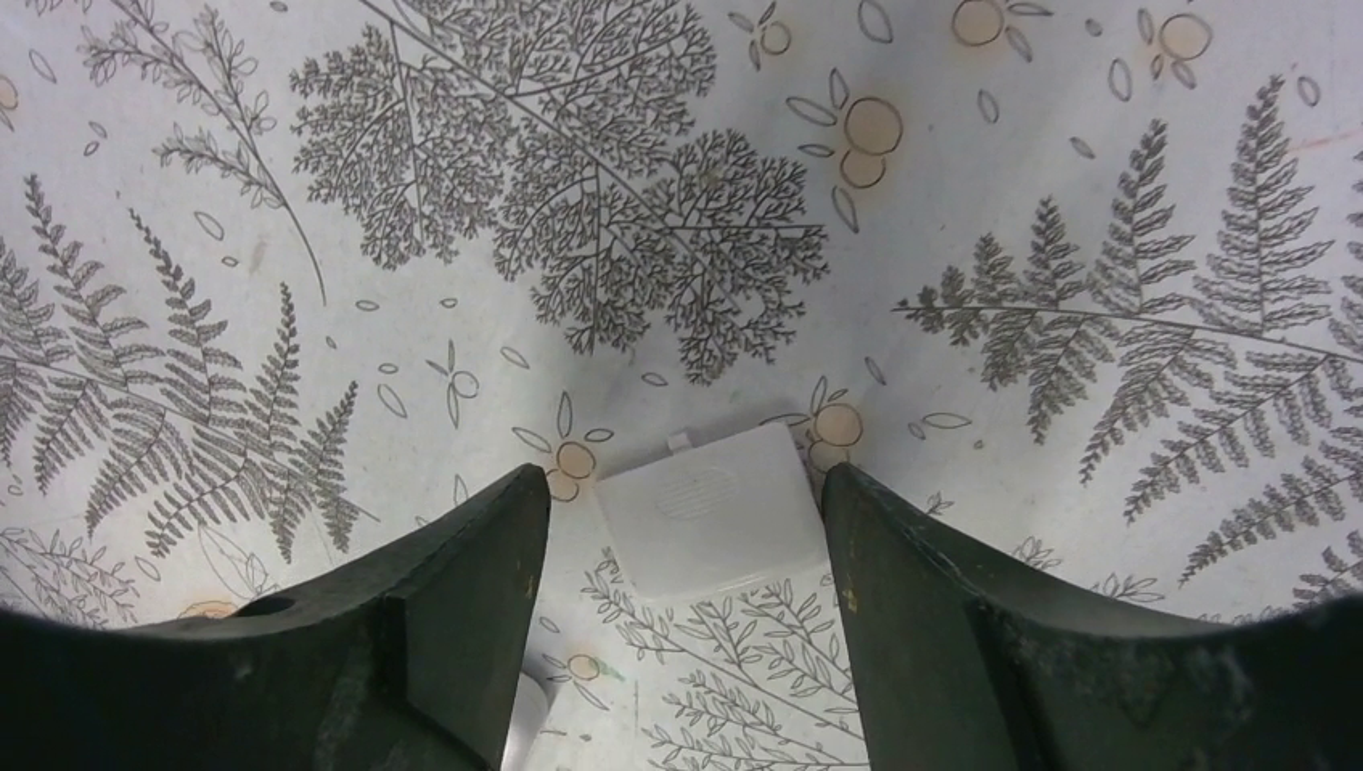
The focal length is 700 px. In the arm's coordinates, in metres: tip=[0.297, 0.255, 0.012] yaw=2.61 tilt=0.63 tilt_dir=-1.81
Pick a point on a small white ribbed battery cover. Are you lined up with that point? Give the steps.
Small white ribbed battery cover: pixel (709, 518)
Where the gripper would land, going straight down: (690, 467)
Gap right in the picture ≈ 0.005 m
Gap up in the picture ≈ -0.012 m
Picture right, in the arm's axes = (cos(yaw), sin(yaw)) = (cos(2.61), sin(2.61)) = (-0.862, 0.507)
Picture up, in the arm's axes = (-sin(yaw), cos(yaw)) = (-0.507, -0.862)
Move = gap right × picture right + gap up × picture up = 0.005 × (-0.862, 0.507) + (-0.012) × (-0.507, -0.862) = (0.002, 0.013) m
Goal = tip + move = (0.297, 0.255) + (0.002, 0.013) = (0.299, 0.268) m
Length of the move = √(0.002² + 0.013²) = 0.013 m
Lined up (within 0.02 m)? 0.013 < 0.02, so yes
